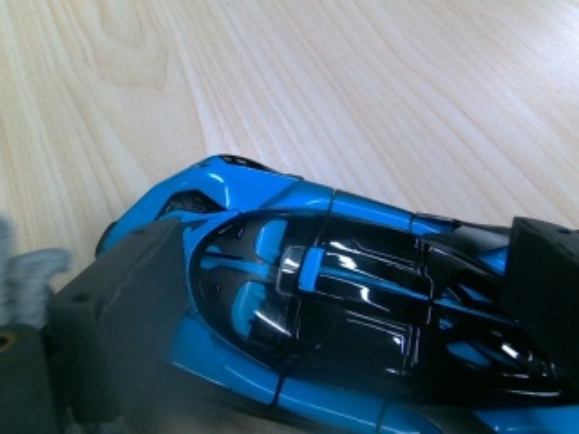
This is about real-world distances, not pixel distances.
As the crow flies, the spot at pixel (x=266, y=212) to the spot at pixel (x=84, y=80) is 0.116 m.
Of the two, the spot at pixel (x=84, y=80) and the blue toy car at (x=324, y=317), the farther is the spot at pixel (x=84, y=80).
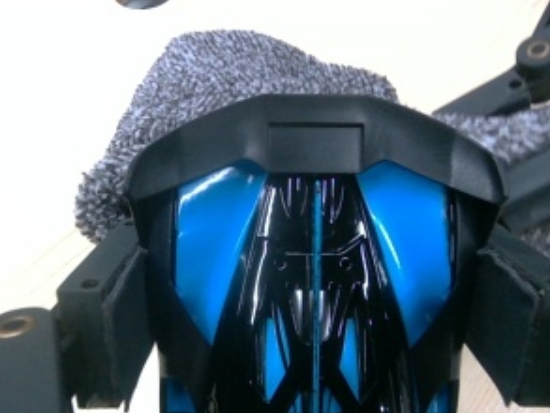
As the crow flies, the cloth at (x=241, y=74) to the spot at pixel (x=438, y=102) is 0.211 m.
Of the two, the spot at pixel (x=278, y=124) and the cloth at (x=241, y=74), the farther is the cloth at (x=241, y=74).
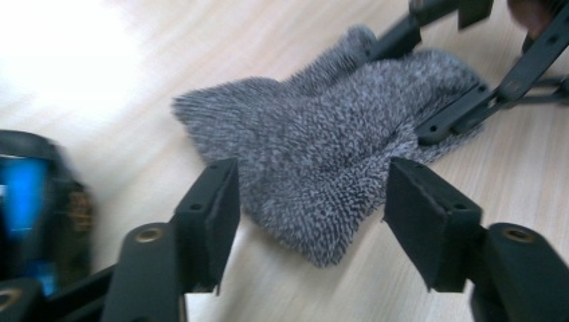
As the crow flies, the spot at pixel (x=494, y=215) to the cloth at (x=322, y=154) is 0.102 m.
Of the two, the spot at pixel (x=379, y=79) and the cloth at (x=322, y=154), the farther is the spot at pixel (x=379, y=79).
